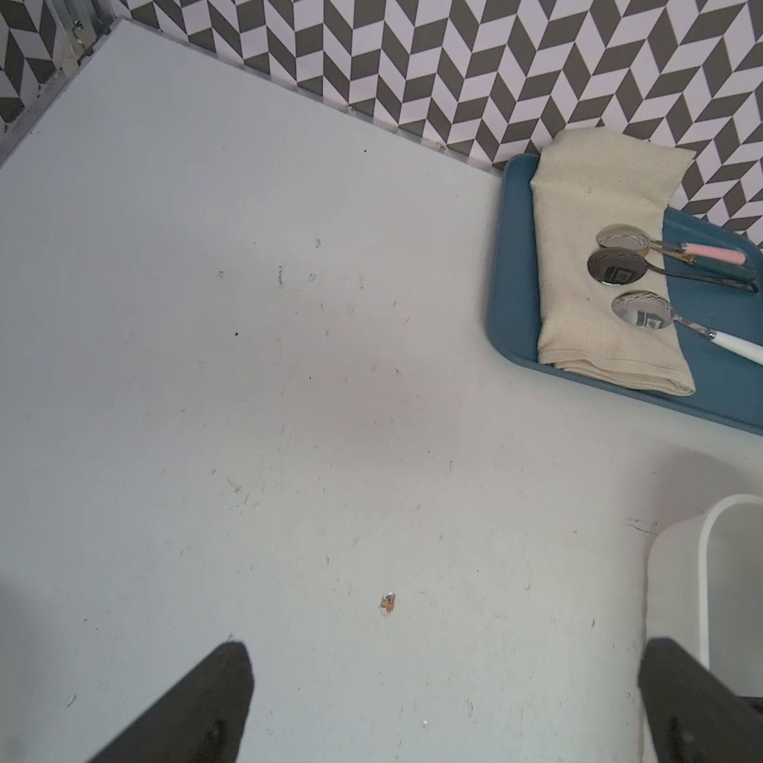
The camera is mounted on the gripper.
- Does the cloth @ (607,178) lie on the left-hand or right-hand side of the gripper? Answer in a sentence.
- Aligning the TCP with the cloth @ (607,178) requires a shift to the right.
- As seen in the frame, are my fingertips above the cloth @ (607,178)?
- No.
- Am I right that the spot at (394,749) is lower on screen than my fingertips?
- Yes.
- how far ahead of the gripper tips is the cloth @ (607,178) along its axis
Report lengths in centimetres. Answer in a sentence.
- Ignoring sideways offset, the cloth @ (607,178) is ahead of the fingertips along the gripper's pointing direction by 39.8 cm.
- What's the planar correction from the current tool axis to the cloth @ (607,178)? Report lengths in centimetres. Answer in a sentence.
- The alignment correction needed for the cloth @ (607,178) in the tool frame is 19.4 cm right and 7.6 cm up.
